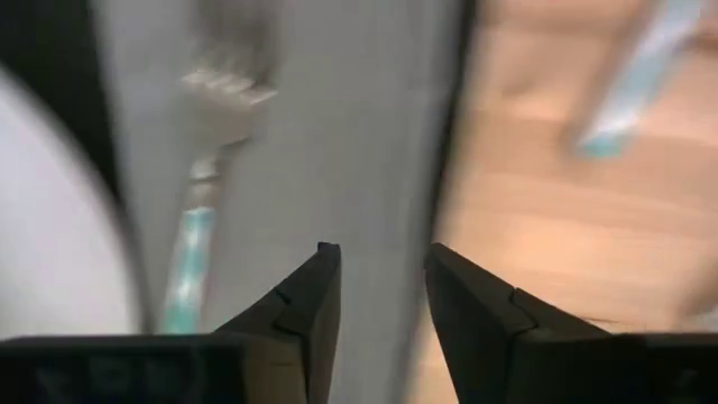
If the wrist turned the camera toward the teal handle at [199, 219], would it be turning right or left?
A: right
B: left
B

Nudging the teal handle at [199, 219] so it sits further from the image's vertical centre line means moving it which way, left or right?
A: left
B: right
A

